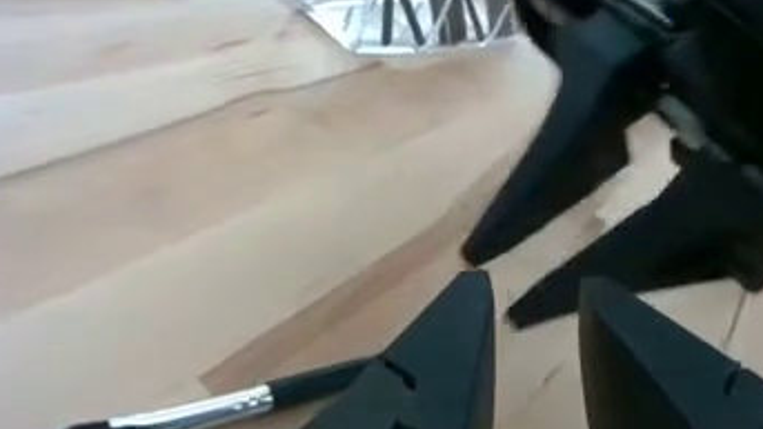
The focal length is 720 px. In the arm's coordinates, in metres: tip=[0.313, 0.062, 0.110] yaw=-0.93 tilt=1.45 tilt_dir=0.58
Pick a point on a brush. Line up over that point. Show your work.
Brush: pixel (207, 414)
Going straight down, the gripper lands: below the picture
Error right in the picture ≈ -0.037 m
Error up in the picture ≈ 0.050 m
Picture right, in the arm's axes = (cos(yaw), sin(yaw)) = (cos(-0.93), sin(-0.93)) = (0.598, -0.802)
Picture up, in the arm's axes = (-sin(yaw), cos(yaw)) = (0.802, 0.598)
Move = error right × picture right + error up × picture up = -0.037 × (0.598, -0.802) + 0.050 × (0.802, 0.598) = (0.018, 0.060) m
Target = tip + move = (0.313, 0.062) + (0.018, 0.060) = (0.331, 0.122) m
Distance to move = √(0.018² + 0.060²) = 0.063 m
Lined up before moving (within 0.02 m)? 0.063 ≥ 0.02, so no
